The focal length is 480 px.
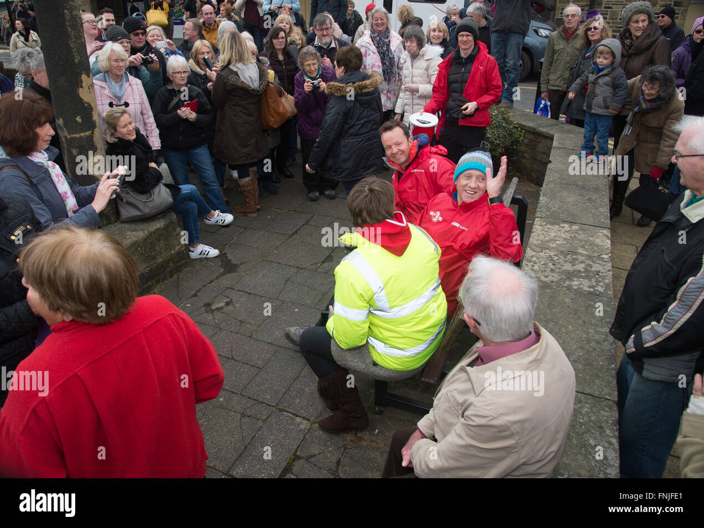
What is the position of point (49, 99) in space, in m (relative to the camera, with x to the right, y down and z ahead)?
(-2.96, -1.61, 4.69)

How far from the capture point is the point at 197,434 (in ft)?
6.42

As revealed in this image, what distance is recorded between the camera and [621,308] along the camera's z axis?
2.53 meters

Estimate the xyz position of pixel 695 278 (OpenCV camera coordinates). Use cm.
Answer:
(146, 6, 204)

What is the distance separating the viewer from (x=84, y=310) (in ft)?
4.90

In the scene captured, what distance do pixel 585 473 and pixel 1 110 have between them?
3728 millimetres

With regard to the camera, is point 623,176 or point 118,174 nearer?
point 118,174

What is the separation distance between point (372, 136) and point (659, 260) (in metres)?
3.55

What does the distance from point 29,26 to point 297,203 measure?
32.7 feet

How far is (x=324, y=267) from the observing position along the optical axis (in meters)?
4.87

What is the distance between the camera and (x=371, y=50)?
685 cm

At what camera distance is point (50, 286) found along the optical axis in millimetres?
1484

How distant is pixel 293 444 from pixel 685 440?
203 cm

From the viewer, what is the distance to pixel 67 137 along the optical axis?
389cm

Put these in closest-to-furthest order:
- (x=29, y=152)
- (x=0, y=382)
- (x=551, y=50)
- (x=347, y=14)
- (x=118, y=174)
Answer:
(x=0, y=382)
(x=29, y=152)
(x=118, y=174)
(x=551, y=50)
(x=347, y=14)

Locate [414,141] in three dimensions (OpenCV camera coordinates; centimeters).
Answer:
(52, -101, 397)

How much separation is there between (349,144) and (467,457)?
404 cm

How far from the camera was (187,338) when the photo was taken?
5.82 feet

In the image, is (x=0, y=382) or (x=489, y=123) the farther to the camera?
(x=489, y=123)

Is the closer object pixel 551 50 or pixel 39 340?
pixel 39 340

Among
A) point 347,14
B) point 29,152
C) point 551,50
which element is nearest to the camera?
point 29,152

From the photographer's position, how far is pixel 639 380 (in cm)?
237

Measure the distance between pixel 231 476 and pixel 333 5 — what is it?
9773 mm
